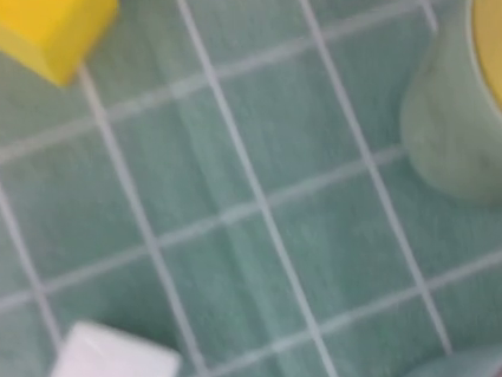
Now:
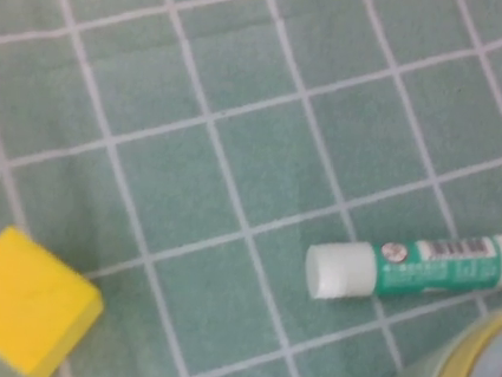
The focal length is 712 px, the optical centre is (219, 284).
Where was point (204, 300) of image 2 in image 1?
out of view
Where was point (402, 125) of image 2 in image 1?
out of view
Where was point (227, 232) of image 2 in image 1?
out of view
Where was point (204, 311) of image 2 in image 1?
out of view
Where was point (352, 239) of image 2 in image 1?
out of view
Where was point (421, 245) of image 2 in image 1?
out of view
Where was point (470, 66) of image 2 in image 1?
out of view
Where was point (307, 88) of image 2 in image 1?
out of view
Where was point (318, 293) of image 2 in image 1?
out of view
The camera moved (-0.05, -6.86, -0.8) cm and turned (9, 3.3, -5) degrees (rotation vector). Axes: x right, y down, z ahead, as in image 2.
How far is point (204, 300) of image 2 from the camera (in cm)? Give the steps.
In image 1: out of view, so can't triangulate
Depth by eye: about 26.6 cm
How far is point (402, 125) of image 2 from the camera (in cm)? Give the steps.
In image 1: out of view, so can't triangulate
Depth by eye: about 28.7 cm
